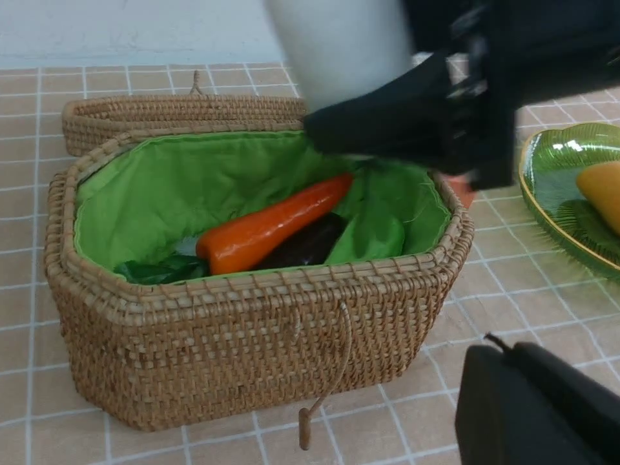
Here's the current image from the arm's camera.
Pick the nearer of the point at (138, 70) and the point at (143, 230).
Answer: the point at (143, 230)
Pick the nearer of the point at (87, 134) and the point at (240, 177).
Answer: the point at (240, 177)
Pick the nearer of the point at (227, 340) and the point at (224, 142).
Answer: the point at (227, 340)
